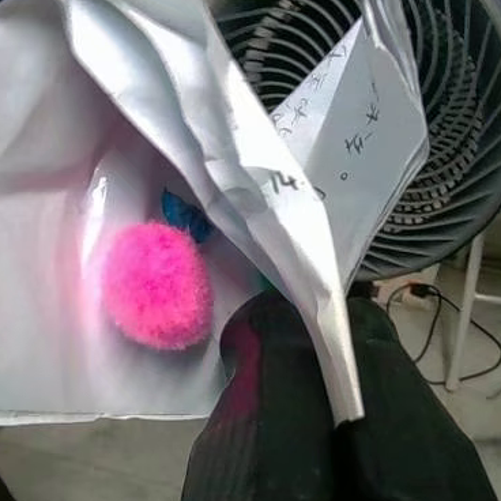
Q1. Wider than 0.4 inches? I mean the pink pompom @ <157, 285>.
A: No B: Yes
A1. B

